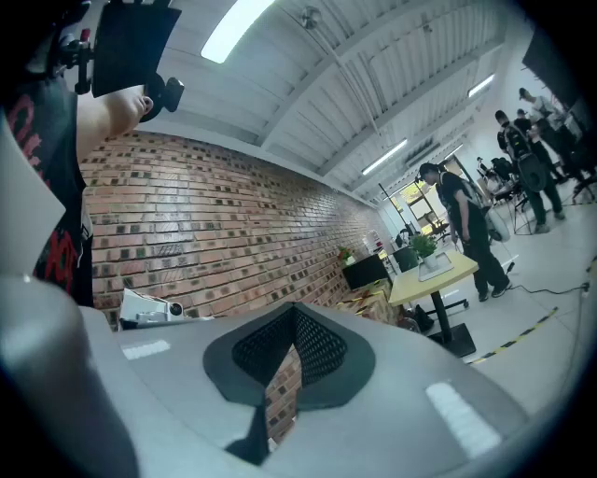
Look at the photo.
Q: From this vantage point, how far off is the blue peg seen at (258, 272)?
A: I don't see a blue peg.
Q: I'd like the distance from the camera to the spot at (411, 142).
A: The depth is 2.71 m.
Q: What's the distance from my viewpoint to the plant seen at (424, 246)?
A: Roughly 0.84 m from the viewpoint.
